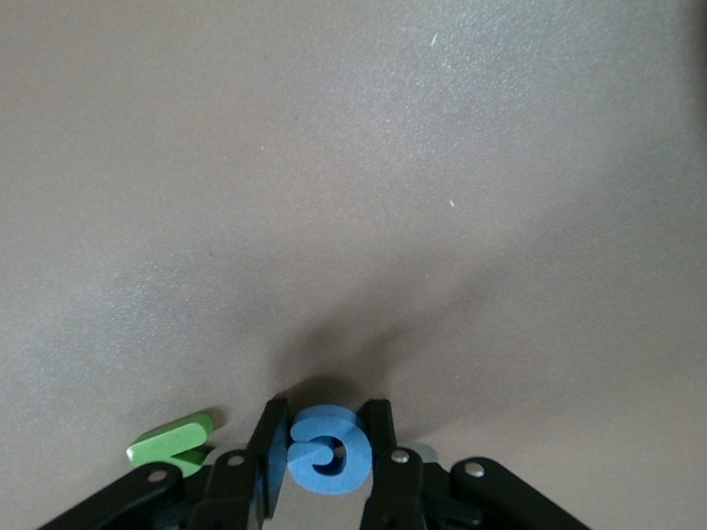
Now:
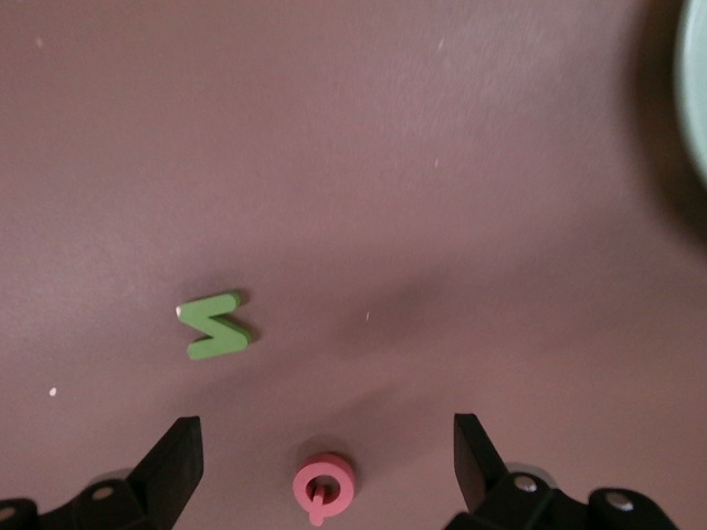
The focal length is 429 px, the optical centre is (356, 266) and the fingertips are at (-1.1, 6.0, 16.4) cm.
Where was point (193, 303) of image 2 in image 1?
[148, 440]
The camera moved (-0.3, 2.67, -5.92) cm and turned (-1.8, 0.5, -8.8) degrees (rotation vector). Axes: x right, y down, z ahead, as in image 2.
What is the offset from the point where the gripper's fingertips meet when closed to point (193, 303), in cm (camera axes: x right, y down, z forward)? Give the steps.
In image 1: (148, 440)
Lens distortion: small
Corrected for the turn = (148, 440) rotated by (1.8, -0.5, 8.8) degrees = (123, 392)
Shift in y = 392 − 303 = 89 px
Pixels from centre = 392 − 266 = 126 px
Depth = (focal length × move down − pixels from centre × move ahead) ÷ shift = (429 × 2.67 − 126 × (-5.92)) ÷ 89 = (1145.43 − (-745.92)) ÷ 89 = 1891.35 ÷ 89 = 21.3 cm
Right of the camera = (x − centre x) × depth ÷ focal length = (193 − 356) × 21.3 ÷ 429 = -8.1 cm
Down from the camera = (y − centre y) × depth ÷ focal length = (303 − 266) × 21.3 ÷ 429 = 1.8 cm
Offset = (right, down, depth) − fingertips = (-8.1, 1.8, 21.3) − (-1.1, 6.0, 16.4) = (-7.0, -4.2, 4.9) cm
Is that point where the fingertips would close? no
